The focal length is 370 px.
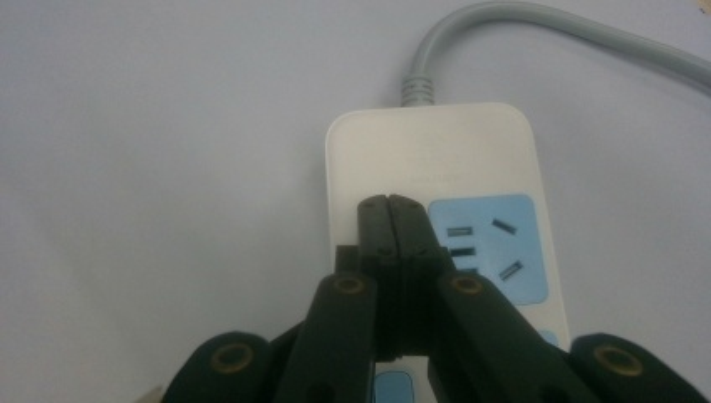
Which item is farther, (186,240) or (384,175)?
(186,240)

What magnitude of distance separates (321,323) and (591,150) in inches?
5.85

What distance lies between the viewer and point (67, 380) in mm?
132

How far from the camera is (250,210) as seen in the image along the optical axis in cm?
14.6

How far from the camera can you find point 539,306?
0.111 metres

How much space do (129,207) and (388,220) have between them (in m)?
0.114

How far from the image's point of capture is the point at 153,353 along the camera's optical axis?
13.4cm

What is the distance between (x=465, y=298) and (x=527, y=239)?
0.195ft

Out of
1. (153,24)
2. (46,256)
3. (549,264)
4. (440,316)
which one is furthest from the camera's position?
(153,24)

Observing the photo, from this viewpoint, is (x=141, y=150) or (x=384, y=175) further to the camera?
(x=141, y=150)

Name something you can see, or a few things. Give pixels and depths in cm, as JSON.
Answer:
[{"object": "white power strip", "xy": [436, 168], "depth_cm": 12.1}]

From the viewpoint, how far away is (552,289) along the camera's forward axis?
0.113 m

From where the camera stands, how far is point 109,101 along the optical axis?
0.154m

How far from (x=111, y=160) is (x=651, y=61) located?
0.784ft

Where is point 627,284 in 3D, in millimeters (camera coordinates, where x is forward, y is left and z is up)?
(144, -109, -33)

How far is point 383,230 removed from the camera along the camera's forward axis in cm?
8.4

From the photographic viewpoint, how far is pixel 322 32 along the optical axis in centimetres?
16.3

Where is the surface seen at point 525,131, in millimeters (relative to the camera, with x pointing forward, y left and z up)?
(124, -58, 24)
